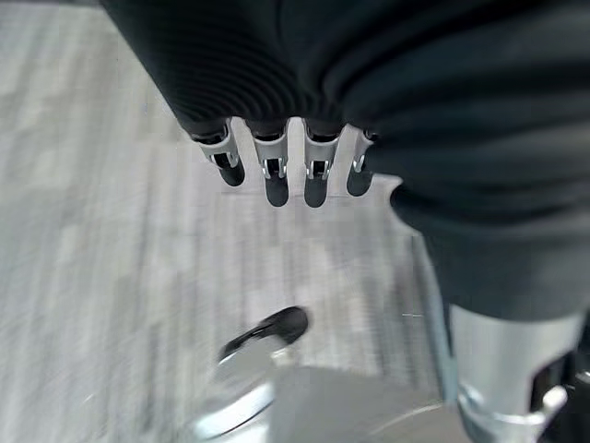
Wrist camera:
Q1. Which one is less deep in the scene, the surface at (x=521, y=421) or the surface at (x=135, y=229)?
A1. I'd say the surface at (x=521, y=421).

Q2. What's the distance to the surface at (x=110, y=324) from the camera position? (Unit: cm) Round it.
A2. 55 centimetres from the camera.

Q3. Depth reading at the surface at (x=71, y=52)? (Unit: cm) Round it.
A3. 73 centimetres, roughly.

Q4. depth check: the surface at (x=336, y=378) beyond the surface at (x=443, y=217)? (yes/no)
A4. yes

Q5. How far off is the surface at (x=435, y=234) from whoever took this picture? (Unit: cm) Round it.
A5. Somewhere near 8 centimetres.

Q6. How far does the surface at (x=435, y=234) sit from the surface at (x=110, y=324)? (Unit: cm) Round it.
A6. About 64 centimetres.

